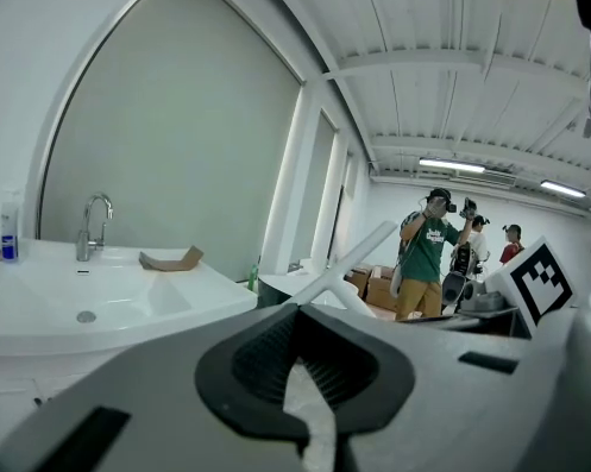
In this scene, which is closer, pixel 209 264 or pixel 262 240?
pixel 209 264

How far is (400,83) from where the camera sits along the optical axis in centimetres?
149.3

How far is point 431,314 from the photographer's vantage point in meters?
1.179

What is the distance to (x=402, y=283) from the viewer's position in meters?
1.269

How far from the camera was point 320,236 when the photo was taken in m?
2.418

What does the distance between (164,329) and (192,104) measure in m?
1.131

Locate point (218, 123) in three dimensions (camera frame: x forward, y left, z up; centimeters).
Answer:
(99.0, 51.1, 72.9)

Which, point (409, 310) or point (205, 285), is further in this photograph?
point (409, 310)

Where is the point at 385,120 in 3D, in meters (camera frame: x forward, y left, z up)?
(2.262, -1.400, 1.768)

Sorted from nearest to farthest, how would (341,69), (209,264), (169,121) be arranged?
(169,121) → (209,264) → (341,69)

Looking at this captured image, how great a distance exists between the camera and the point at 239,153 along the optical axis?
120.1cm

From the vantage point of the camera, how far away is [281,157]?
1578 mm

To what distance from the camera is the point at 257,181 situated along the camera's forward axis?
141.5cm

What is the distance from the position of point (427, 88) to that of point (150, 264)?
9.572ft

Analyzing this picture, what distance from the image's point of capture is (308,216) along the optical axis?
2.207 m

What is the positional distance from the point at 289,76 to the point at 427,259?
202.8 centimetres

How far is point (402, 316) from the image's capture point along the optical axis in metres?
1.257

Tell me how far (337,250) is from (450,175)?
2.935 metres

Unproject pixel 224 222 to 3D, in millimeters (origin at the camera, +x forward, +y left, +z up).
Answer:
(1247, 515, 90)

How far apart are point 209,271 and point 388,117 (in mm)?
2973

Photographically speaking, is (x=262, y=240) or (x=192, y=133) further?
(x=262, y=240)

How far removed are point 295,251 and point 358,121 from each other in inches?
80.90

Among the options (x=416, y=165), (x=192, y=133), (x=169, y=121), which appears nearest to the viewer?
(x=169, y=121)
